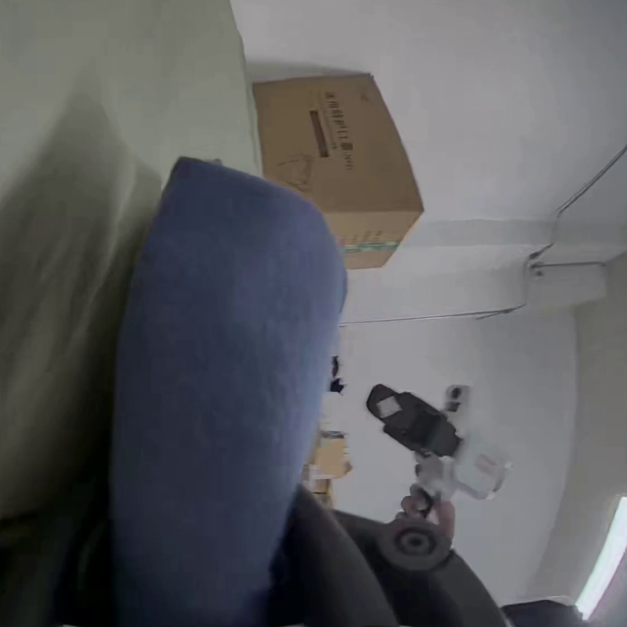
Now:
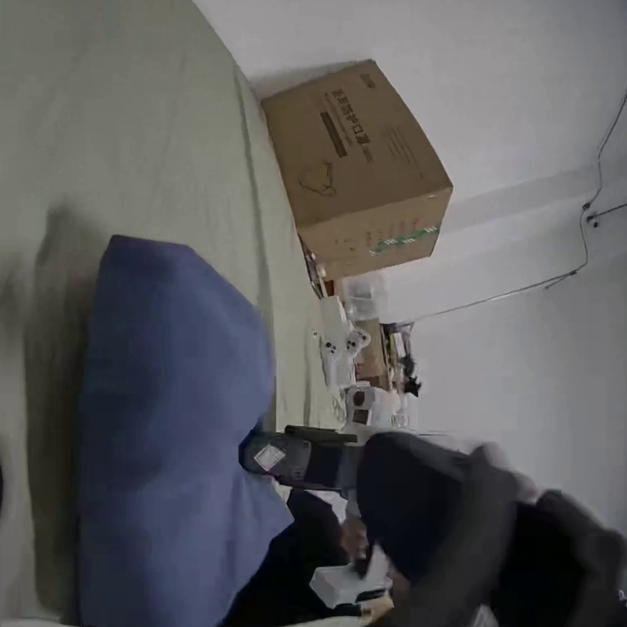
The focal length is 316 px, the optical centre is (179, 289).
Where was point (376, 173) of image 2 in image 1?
[353, 179]
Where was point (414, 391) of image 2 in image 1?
[339, 391]
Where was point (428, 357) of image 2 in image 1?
[356, 363]
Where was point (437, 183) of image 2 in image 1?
[410, 204]
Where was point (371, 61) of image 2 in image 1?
[369, 76]
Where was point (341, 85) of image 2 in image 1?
[335, 89]
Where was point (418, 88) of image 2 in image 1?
[406, 111]
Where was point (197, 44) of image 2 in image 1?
[220, 12]
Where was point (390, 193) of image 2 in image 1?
[363, 201]
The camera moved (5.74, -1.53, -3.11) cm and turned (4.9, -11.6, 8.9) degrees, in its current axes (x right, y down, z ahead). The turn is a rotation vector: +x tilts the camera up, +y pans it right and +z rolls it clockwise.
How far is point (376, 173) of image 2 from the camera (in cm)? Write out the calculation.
Match in image 1: (353, 179)
Lens distortion: too large to triangulate
Depth by eye: about 77.2 cm
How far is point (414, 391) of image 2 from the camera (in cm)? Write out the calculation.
Match in image 1: (339, 391)
Lens distortion: too large to triangulate
Depth by eye: about 223.0 cm
